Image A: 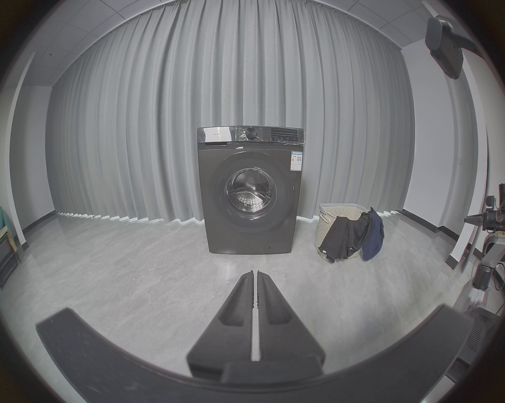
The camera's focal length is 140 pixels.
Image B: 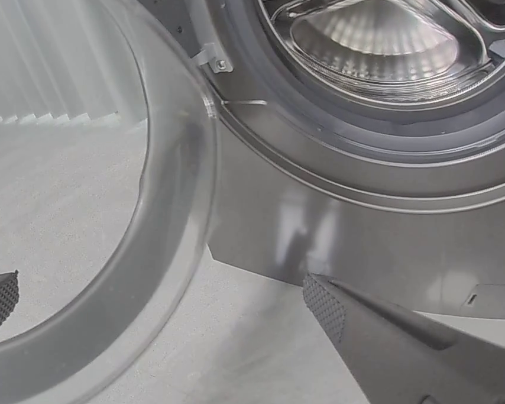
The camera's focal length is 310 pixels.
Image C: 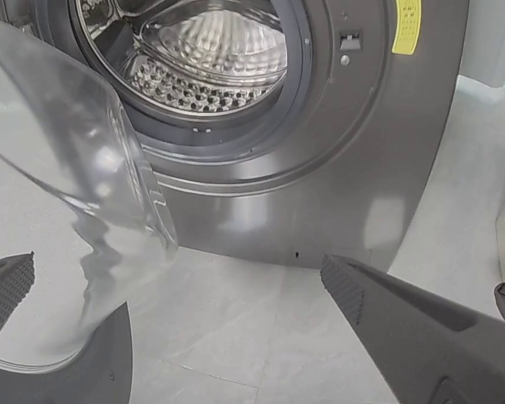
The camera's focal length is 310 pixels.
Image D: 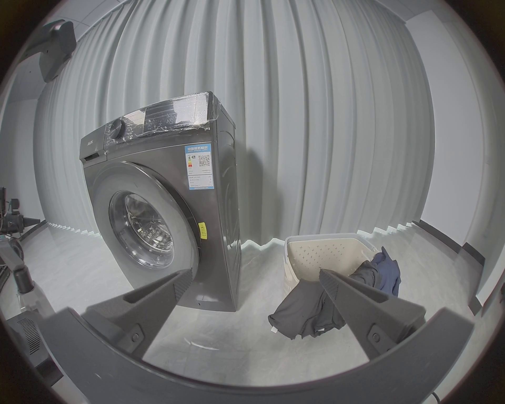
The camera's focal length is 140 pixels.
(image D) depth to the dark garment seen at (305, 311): 32.4 centimeters
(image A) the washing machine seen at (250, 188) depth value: 80.2 centimeters
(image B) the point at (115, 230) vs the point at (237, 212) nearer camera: The point at (237, 212)
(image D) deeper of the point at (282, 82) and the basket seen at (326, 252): The point at (282, 82)
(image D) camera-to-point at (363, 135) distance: 78.8 centimeters
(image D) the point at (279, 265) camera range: 85.3 centimeters
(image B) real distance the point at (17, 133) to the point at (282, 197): 165.9 centimeters
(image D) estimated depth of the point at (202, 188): 33.4 centimeters
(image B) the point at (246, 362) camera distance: 49.1 centimeters
